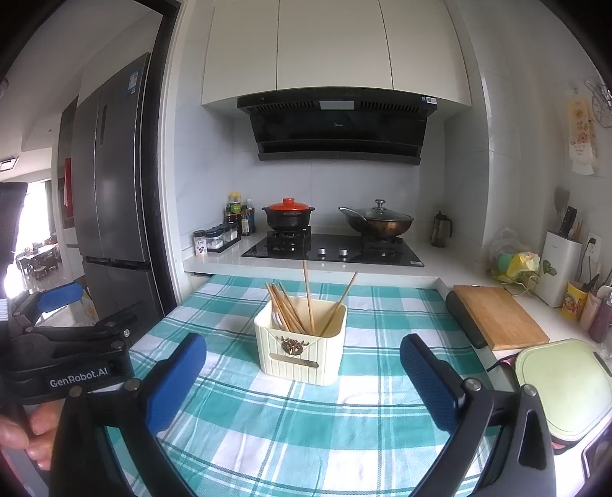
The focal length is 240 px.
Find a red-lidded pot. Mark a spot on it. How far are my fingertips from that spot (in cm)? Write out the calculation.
Where the fingertips would meet: at (303, 329), depth: about 12.9 cm
Red-lidded pot: at (290, 214), depth: about 102.8 cm
Ahead = object depth - fingertip depth = 102.8 - 12.9 = 89.9 cm
Right of the fingertips: about -5.4 cm
Down from the fingertips: about -25.8 cm
Straight-line distance = sqrt(ahead^2 + right^2 + down^2) = sqrt(89.9^2 + (-5.4)^2 + (-25.8)^2) = 93.7 cm
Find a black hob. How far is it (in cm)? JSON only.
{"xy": [302, 246], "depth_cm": 106.5}
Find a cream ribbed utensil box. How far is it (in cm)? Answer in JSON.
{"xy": [292, 356], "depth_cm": 40.7}
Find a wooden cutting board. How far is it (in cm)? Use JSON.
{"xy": [498, 313], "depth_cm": 45.7}
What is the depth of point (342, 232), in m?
1.35
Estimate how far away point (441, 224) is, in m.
1.09
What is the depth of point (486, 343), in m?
0.39
